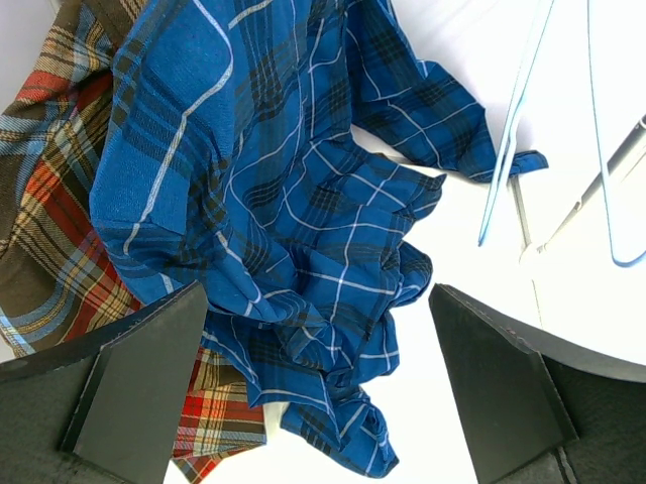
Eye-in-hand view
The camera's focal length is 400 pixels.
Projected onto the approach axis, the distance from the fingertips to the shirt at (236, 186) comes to 19.7 cm.
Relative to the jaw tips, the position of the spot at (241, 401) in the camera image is lower.
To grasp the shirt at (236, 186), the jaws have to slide left.
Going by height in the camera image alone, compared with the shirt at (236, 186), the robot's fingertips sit lower.
